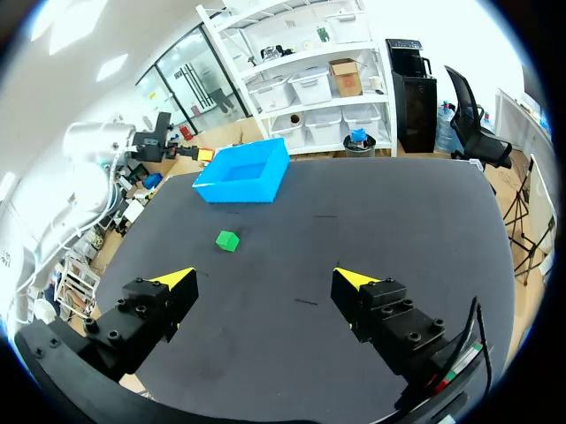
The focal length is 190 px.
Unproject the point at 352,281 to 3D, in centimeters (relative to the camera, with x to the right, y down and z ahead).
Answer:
(4.1, 3.9, 8.5)

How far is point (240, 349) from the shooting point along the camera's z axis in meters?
0.224

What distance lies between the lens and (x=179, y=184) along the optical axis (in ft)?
2.287

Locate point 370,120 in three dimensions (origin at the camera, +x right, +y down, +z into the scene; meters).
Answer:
(0.747, -0.655, 1.175)

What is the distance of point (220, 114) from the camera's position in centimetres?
352.1

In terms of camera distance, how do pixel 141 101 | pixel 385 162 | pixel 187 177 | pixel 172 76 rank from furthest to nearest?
pixel 141 101 > pixel 172 76 > pixel 187 177 > pixel 385 162

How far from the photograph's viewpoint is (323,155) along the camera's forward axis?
5.239 ft

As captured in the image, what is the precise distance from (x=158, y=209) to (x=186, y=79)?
393.3 centimetres

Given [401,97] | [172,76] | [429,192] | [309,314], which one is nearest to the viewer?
[309,314]

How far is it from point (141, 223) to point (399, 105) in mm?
1924

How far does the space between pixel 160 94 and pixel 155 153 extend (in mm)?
4876

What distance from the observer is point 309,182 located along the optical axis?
1.373 feet

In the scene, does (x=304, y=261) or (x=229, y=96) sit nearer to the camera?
(x=304, y=261)

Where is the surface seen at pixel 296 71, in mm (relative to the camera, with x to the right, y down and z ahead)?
(226, -1279, 1417)

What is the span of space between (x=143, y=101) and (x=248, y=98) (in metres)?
4.661

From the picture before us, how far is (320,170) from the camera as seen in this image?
17.08 inches

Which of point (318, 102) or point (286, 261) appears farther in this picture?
point (318, 102)

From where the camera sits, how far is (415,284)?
19.2cm

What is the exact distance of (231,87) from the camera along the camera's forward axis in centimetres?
301.7

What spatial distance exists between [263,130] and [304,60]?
2.625 feet

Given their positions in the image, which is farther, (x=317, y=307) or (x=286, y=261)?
(x=286, y=261)

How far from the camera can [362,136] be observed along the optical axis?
1202mm

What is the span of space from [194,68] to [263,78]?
2465mm
